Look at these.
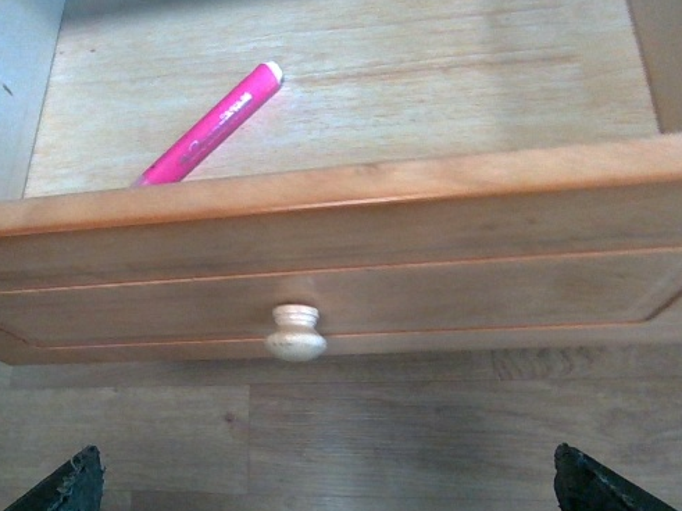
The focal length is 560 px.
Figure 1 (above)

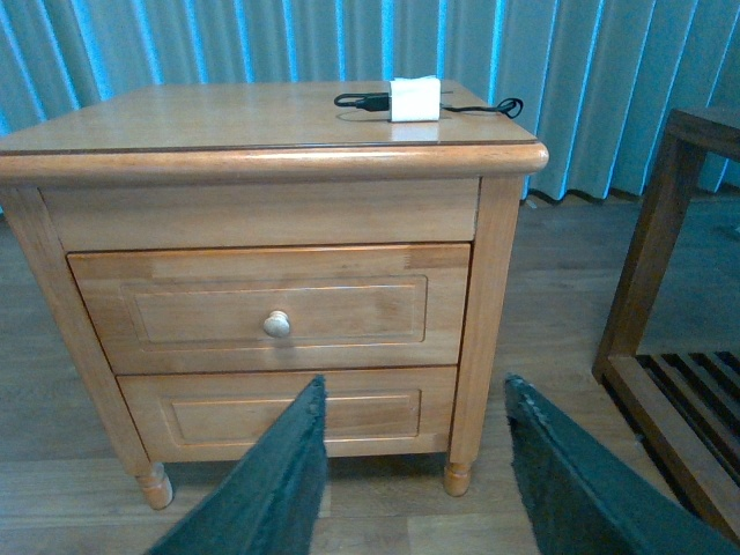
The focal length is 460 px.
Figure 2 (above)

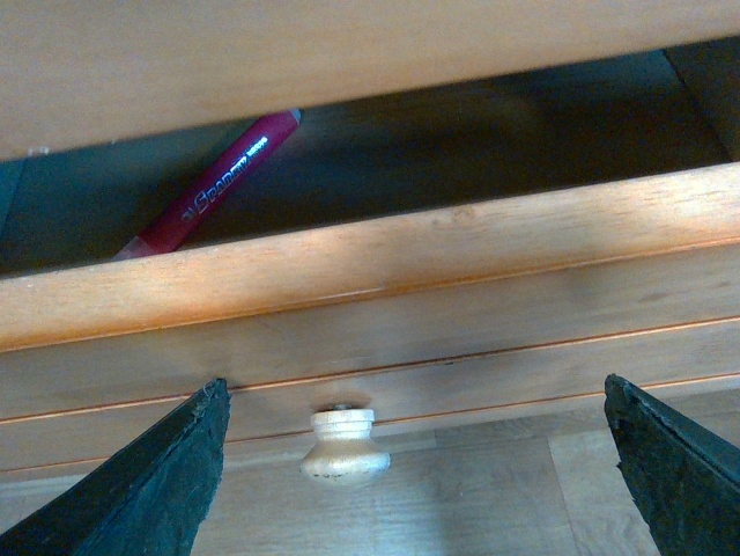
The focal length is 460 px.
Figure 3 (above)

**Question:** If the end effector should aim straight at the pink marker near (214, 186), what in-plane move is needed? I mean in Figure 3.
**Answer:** 8.1 cm to the left, 0.2 cm up

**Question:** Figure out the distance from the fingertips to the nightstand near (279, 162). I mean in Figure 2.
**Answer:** 30.5 cm

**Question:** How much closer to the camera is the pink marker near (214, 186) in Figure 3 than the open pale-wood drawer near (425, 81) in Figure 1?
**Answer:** 8.5 cm

